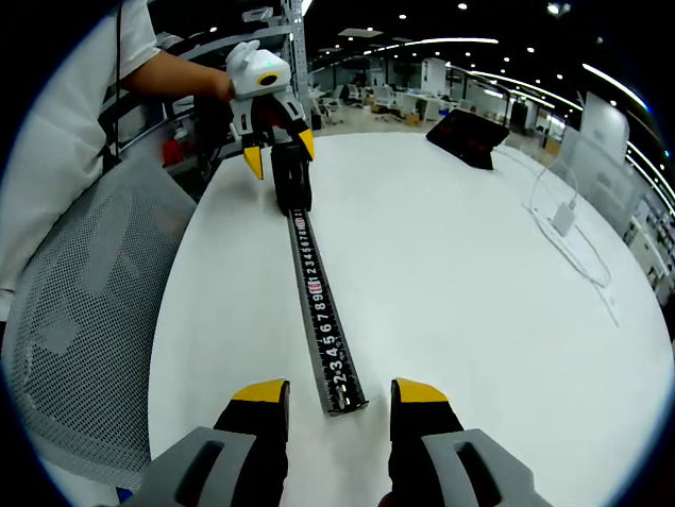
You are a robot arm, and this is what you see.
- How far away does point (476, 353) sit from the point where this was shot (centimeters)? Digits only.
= 14.6
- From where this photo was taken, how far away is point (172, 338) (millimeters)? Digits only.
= 162
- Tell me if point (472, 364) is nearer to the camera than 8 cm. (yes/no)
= No.
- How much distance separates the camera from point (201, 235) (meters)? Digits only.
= 0.273
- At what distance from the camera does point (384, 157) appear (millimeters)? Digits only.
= 431
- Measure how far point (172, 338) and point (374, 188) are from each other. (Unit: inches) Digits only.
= 12.8
